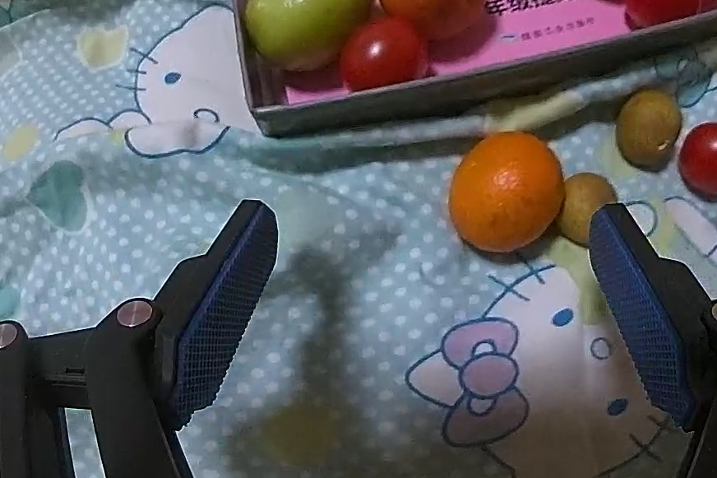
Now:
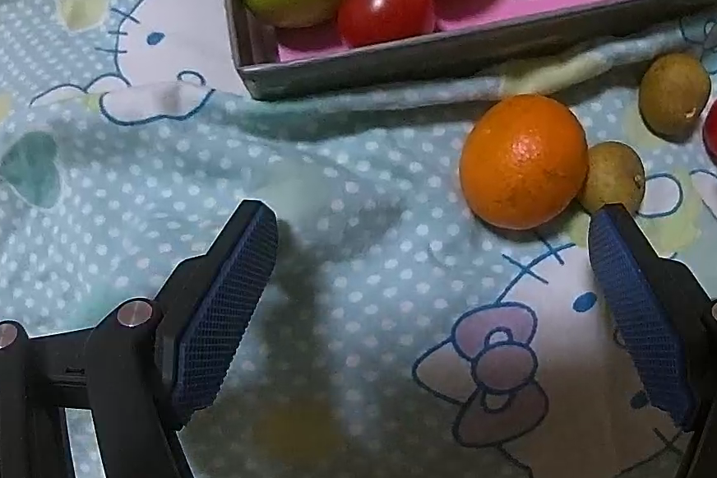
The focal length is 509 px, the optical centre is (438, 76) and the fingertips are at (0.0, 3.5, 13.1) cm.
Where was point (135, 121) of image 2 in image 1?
[157, 154]
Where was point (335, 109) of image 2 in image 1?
[337, 145]
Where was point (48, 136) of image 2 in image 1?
[75, 166]
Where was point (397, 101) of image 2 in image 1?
[392, 138]
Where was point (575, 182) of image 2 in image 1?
[551, 209]
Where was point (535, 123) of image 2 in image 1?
[515, 157]
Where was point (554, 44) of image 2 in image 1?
[535, 84]
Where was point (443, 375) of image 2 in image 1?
[433, 381]
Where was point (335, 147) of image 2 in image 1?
[337, 179]
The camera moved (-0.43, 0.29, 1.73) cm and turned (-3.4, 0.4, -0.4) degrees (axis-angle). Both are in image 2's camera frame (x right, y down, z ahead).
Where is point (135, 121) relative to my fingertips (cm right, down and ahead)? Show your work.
Match in image 1: (157, 154)
Lens distortion: too large to triangulate
Depth by eye ≈ 12.4 cm
Right of the camera ≈ -8.5 cm
Down from the camera ≈ 1.2 cm
Offset = (right, down, depth) - fingertips = (-8.5, 1.2, 12.4) - (0.0, 3.5, 13.1) = (-8.5, -2.3, -0.7) cm
Would closing now pinch that exact spot? no
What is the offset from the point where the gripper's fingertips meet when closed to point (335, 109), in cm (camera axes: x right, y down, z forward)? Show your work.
Match in image 1: (337, 145)
Lens distortion: small
With the camera's turn undone = (337, 145) rotated by (3.4, -0.4, 0.4) degrees = (334, 114)
Disparity in y = 114 - 109 = 5 px, too small to triangulate
Depth by eye ≈ 14.0 cm
Right of the camera = (x - centre x) * depth / focal length = (335 - 438) * 14.0 / 509 = -2.8 cm
Down from the camera = (y - centre y) * depth / focal length = (109 - 76) * 14.0 / 509 = 0.9 cm
Offset = (right, down, depth) - fingertips = (-2.8, 0.9, 14.0) - (0.0, 3.5, 13.1) = (-2.8, -2.6, 0.9) cm
Would closing now pinch that exact spot? no
